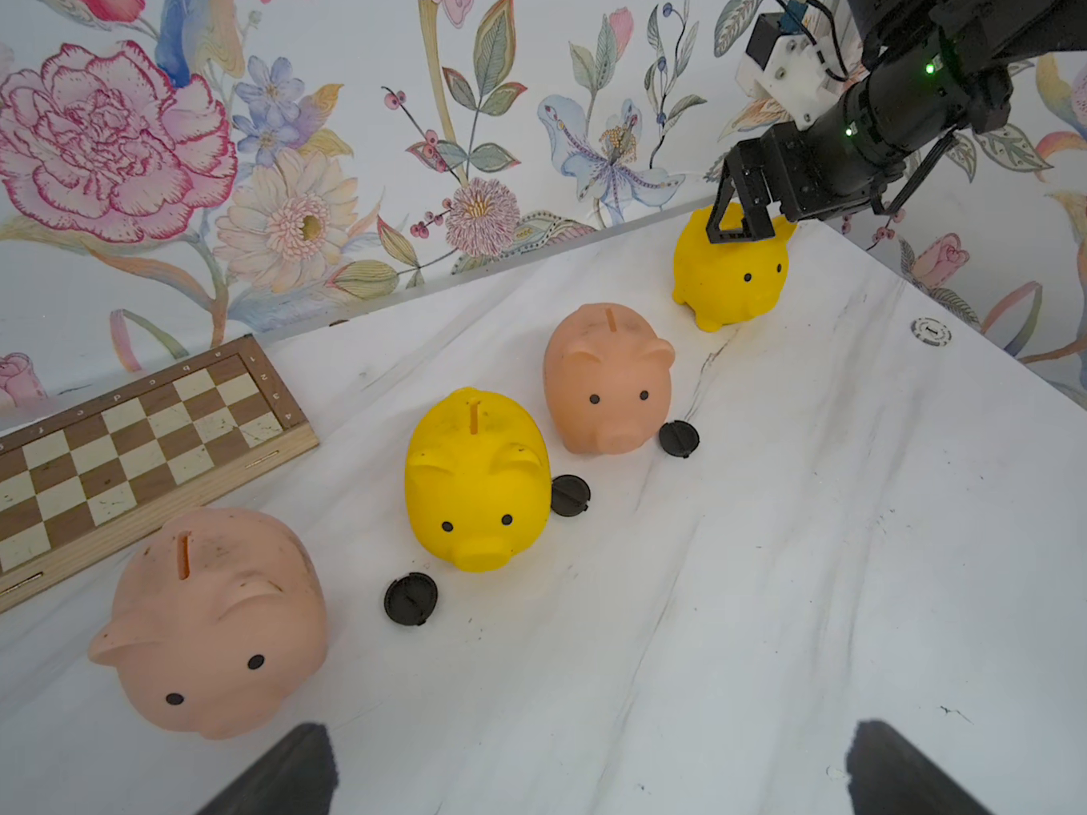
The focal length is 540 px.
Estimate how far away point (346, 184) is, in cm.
51.1
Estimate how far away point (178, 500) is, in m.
0.390
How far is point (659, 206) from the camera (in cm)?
73.3
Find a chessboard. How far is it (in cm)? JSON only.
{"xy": [80, 483], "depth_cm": 38.0}
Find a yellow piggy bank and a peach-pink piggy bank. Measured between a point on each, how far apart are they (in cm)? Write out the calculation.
Yellow piggy bank: pixel (480, 470), depth ≈ 32.6 cm
Peach-pink piggy bank: pixel (213, 640), depth ≈ 26.3 cm
Offset across the image ≈ 14.0 cm
Depth offset = 32.6 - 26.3 = 6.3 cm
Straight-line distance = √(offset across the image² + depth offset²) = √(14.0² + 6.3²) = 15.4 cm
